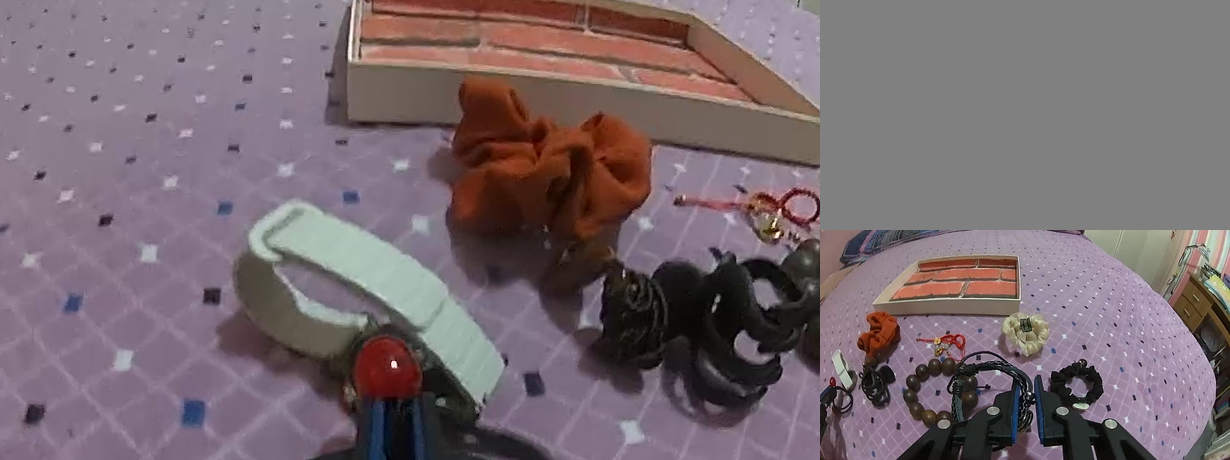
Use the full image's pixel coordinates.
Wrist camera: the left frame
**I'm about to grab the red bead at 386,371. How wide is it, in mm?**
15 mm

**Work out how far the white ribbed watch strap at 365,284 is from the red bead at 386,371.
A: 32 mm
B: 19 mm**
A: 32 mm

**Give me the range from the camera to the red bead at 386,371.
A: 80 mm
B: 53 mm
C: 122 mm
D: 35 mm**
C: 122 mm

